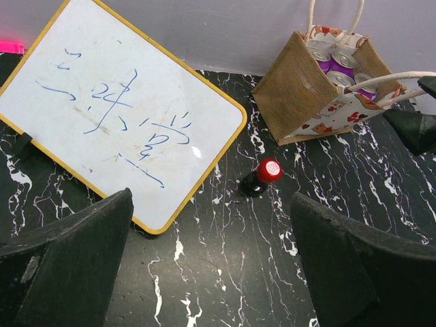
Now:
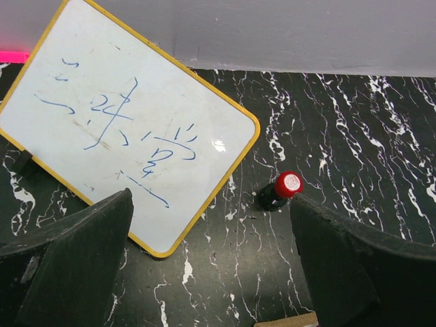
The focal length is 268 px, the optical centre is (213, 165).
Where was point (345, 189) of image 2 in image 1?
[316, 180]
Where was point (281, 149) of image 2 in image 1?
[261, 143]
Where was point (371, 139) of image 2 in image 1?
[338, 138]
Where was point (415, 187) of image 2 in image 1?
[375, 179]
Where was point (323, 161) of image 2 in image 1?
[298, 155]
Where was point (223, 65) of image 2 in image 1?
[208, 66]
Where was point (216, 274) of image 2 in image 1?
[204, 251]
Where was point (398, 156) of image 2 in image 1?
[361, 153]
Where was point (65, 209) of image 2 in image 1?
[61, 191]
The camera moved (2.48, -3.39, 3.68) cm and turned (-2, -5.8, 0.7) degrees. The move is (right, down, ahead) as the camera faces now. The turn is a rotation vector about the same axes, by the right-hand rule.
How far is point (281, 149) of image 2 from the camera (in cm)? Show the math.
Same point in image 1: (261, 143)
Lens distortion: small
With the camera's turn undone = (261, 143) rotated by (2, 5.8, -0.7) degrees = (290, 132)
Disparity in y = 132 − 149 = -17 px
Pixels from centre = 132 − 165 = -33 px
Depth = (focal length × move down − pixels from centre × move ahead) ÷ disparity = (268 × (-3.39) − (-33) × 3.68) ÷ (-17) = (-908.52 − (-121.44)) ÷ (-17) = -787.08 ÷ (-17) = 46.3 cm
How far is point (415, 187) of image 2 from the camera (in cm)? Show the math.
Same point in image 1: (375, 179)
Lens distortion: too large to triangulate
Depth ≈ 49.6 cm
